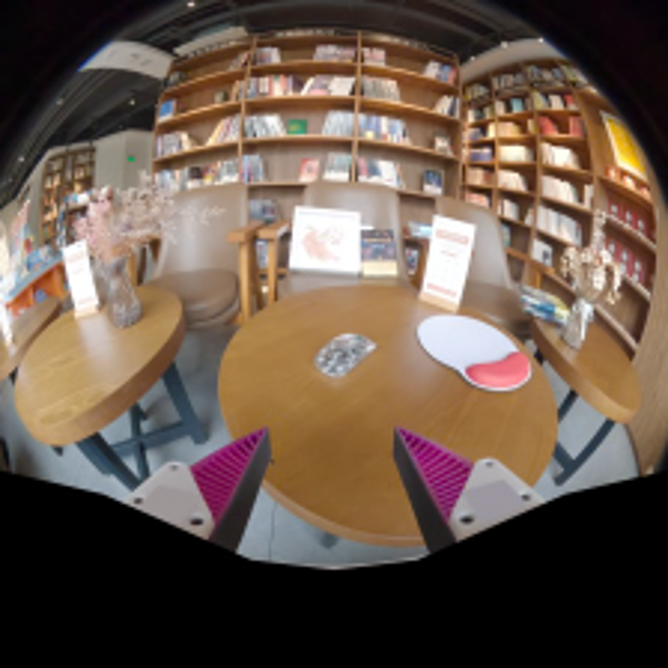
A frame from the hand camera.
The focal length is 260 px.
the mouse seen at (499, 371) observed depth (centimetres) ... 38.0
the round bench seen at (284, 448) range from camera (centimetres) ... 26.9
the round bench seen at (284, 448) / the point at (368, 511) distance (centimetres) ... 11.6
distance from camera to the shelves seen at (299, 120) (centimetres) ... 160.1
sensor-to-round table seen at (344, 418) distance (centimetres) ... 31.3
